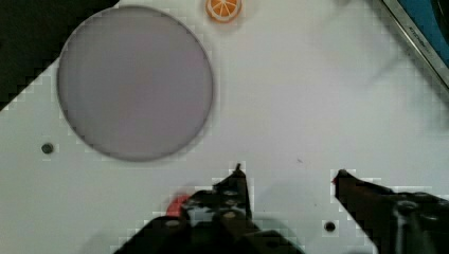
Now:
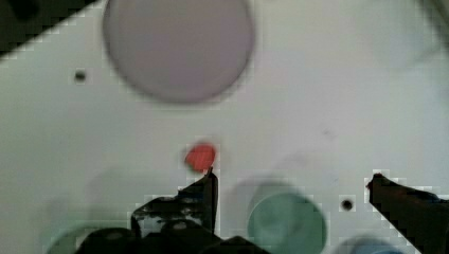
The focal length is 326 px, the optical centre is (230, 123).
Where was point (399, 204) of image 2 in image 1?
on the gripper
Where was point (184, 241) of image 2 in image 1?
on the gripper
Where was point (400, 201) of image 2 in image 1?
on the gripper
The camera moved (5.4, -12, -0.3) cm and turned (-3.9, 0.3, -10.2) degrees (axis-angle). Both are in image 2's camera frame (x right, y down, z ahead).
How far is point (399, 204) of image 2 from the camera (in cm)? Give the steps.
Match in image 1: it moves with the camera, so can't triangulate
Depth by eye ≈ 14.5 cm
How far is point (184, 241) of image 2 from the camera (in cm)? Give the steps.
Match in image 1: it moves with the camera, so can't triangulate
Depth by eye ≈ 9.3 cm
